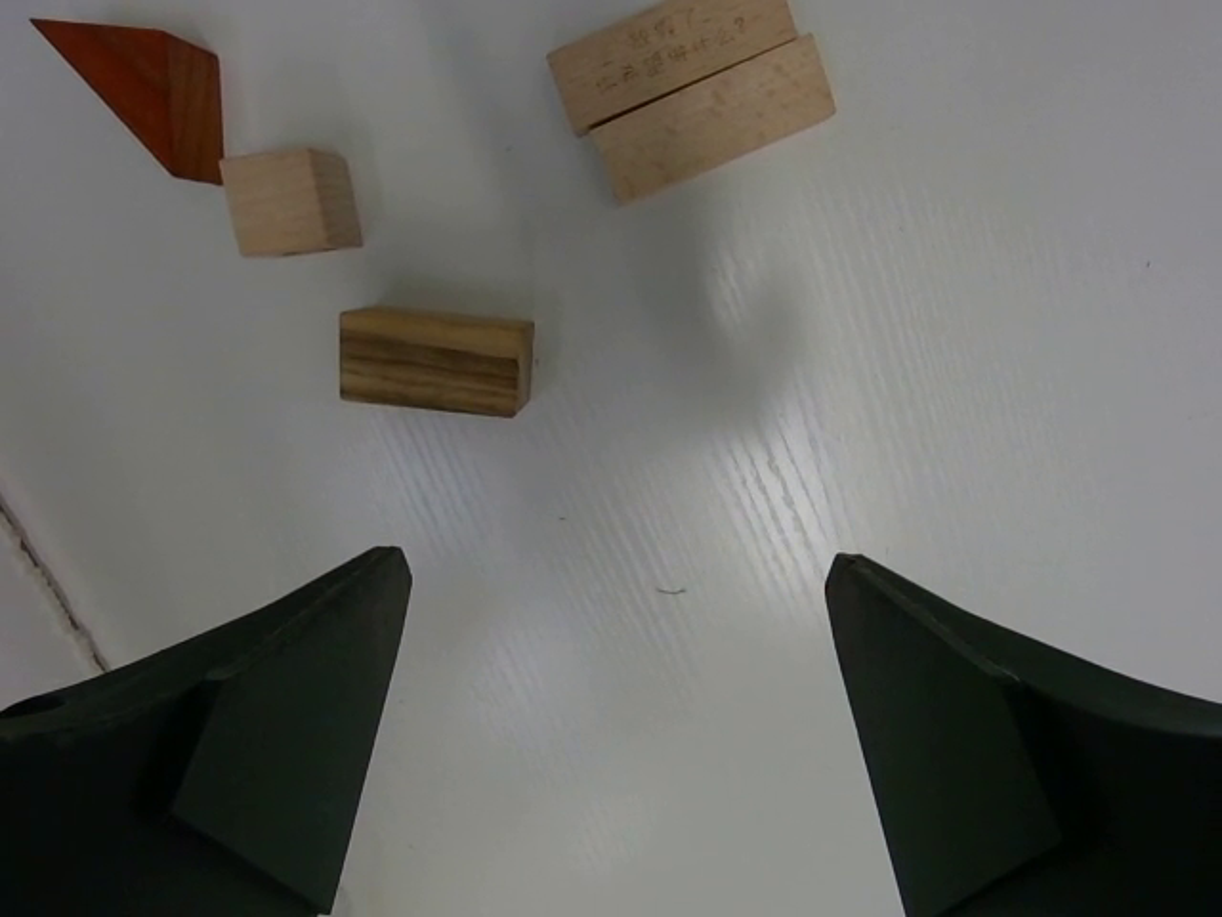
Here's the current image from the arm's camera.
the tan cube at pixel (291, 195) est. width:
1.6 in
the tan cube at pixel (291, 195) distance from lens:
9.2 in
